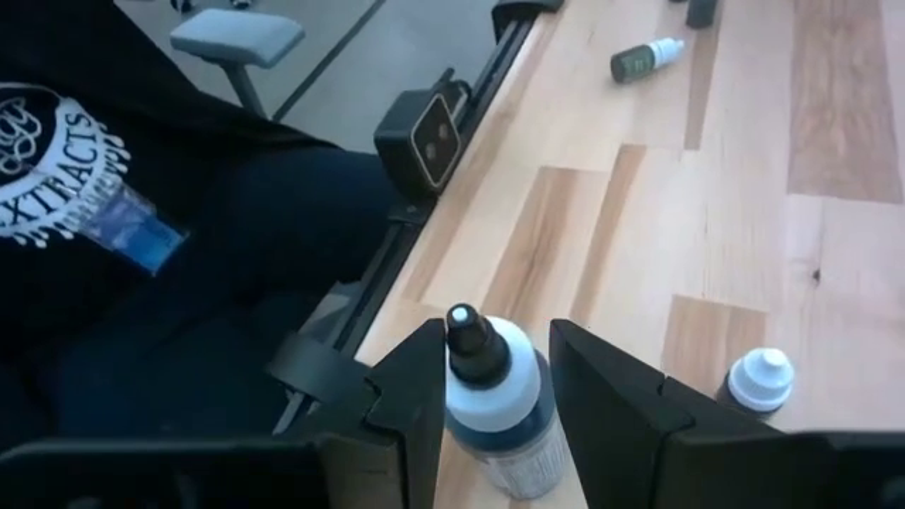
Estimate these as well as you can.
Looking at the image, the black frame rail @ (489,88) is positioned relative to the larger dark bottle @ (494,403) in this vertical direction: up.
toward the larger dark bottle @ (494,403), the camera-relative depth direction for the black frame rail @ (489,88): closer
